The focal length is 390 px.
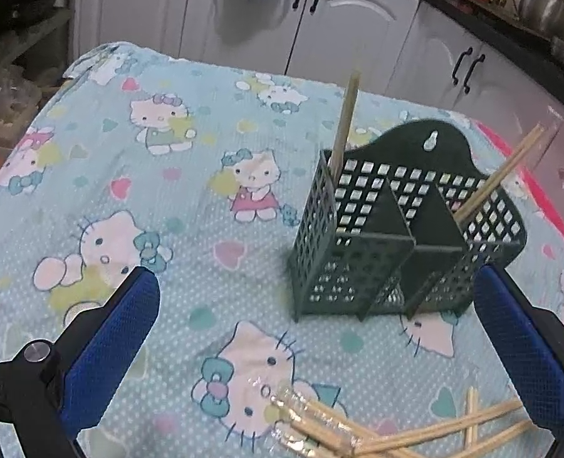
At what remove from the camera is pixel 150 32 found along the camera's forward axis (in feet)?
3.94

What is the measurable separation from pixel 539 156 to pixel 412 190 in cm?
58.5

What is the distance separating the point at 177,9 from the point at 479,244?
127.1 centimetres

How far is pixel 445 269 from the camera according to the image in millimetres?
296

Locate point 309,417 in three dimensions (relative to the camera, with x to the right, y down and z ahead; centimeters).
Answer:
(1.7, 13.9, 25.8)

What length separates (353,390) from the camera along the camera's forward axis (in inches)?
11.12

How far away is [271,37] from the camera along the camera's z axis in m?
1.26

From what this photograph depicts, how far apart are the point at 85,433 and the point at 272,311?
18.1 centimetres

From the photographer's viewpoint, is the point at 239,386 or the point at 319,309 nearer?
the point at 239,386

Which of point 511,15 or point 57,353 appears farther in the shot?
point 511,15

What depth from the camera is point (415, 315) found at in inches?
13.62

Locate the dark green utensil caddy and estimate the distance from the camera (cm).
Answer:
[406,239], 25.9 cm

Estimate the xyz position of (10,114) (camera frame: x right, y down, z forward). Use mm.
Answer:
(-759, -275, 839)

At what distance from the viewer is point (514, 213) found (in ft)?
0.96

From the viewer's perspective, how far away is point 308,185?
444 millimetres

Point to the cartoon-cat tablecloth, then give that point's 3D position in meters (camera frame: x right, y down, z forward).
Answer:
(93, 170), at (-0.204, -0.056, 0.377)

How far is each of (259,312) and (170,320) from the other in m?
0.07

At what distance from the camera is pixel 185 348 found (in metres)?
0.28

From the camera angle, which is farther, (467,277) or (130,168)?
(130,168)
